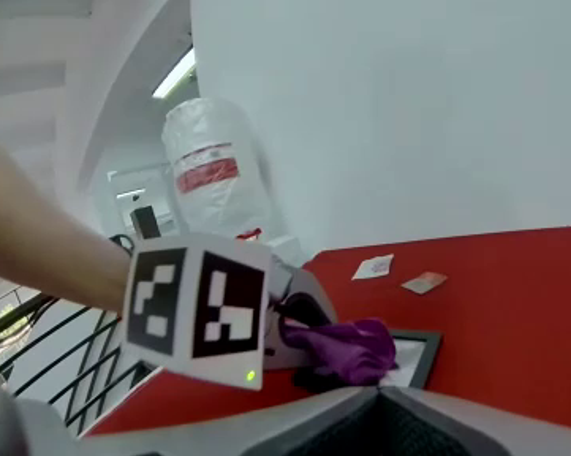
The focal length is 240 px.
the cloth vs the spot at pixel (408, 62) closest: cloth
